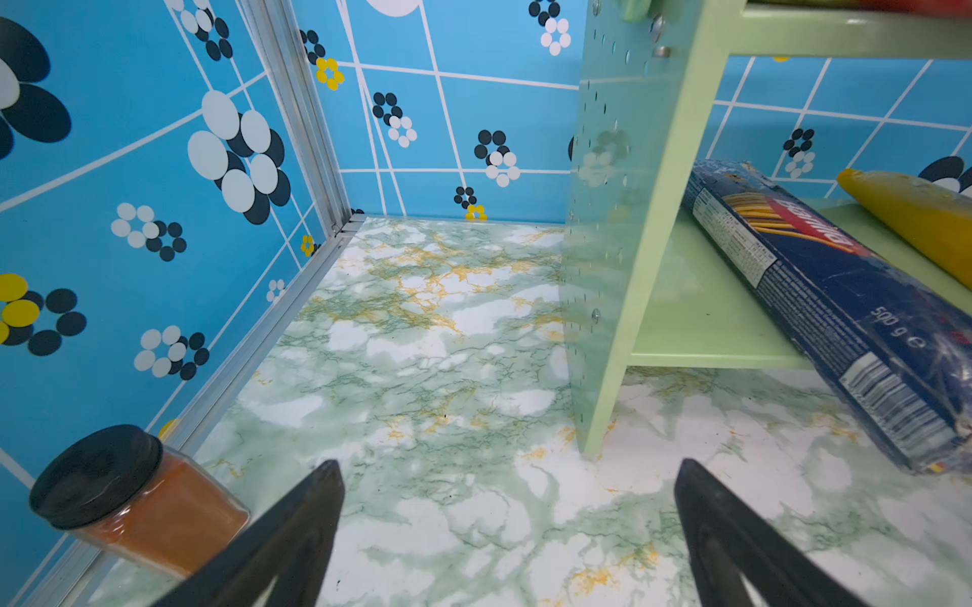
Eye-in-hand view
(1) Forward gap along the approach axis between gripper tips and the Barilla box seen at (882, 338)?
Solution: approximately 6.7 cm
(2) my fingertips and the jar, less than 10 cm apart?
Solution: no
(3) how far left-right is the Barilla box relative to the hand
Solution: right by 17.6 cm
